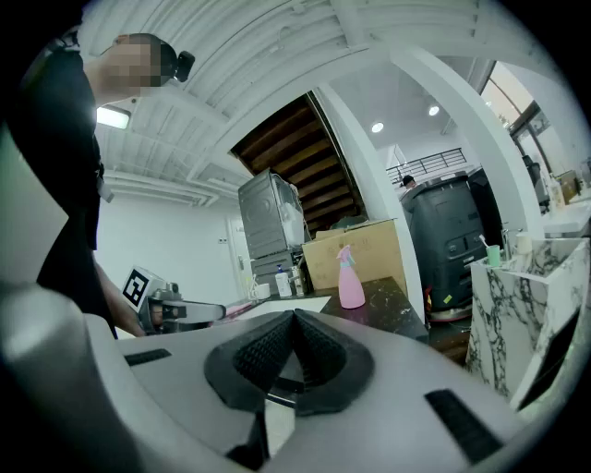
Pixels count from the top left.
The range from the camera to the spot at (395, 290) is 0.4 meters.
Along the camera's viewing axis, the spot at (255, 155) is 1.9 meters out.
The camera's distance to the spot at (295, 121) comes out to 1.5 meters.
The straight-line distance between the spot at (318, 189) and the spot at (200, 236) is 2.3 meters.
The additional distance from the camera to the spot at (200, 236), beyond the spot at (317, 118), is 0.9 meters.
